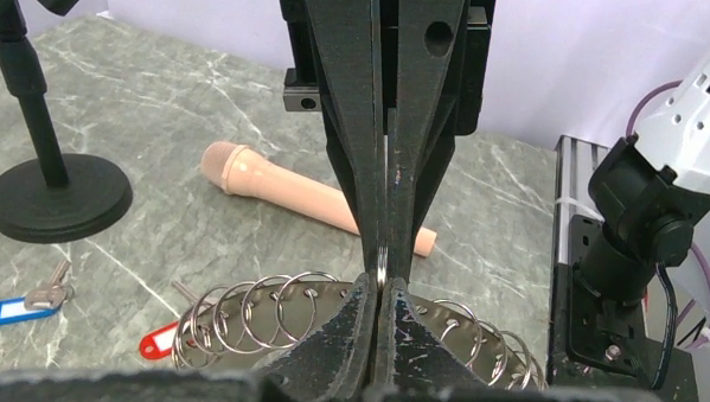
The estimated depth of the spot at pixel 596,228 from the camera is 0.53 meters.
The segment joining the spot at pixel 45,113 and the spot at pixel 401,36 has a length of 0.38 meters.
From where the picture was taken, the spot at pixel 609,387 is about 0.39 meters away.
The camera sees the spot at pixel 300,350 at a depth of 0.09 meters.
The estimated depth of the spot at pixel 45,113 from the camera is 0.43 meters.
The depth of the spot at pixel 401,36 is 0.15 meters.
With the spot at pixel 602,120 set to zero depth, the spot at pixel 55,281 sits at -0.26 meters.
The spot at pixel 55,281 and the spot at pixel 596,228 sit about 0.51 meters from each other.
